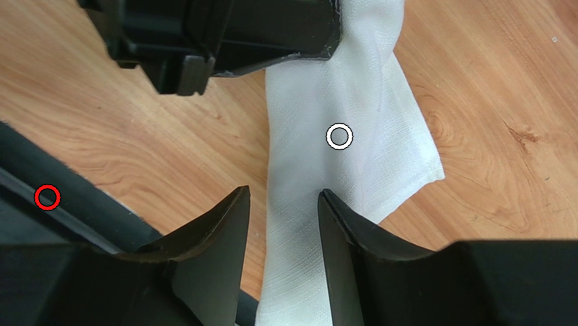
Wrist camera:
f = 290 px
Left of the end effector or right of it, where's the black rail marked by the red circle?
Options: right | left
left
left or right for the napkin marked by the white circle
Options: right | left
right
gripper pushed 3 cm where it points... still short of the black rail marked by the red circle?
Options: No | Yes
No
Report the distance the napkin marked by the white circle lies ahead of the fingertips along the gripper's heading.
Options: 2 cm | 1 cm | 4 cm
4 cm
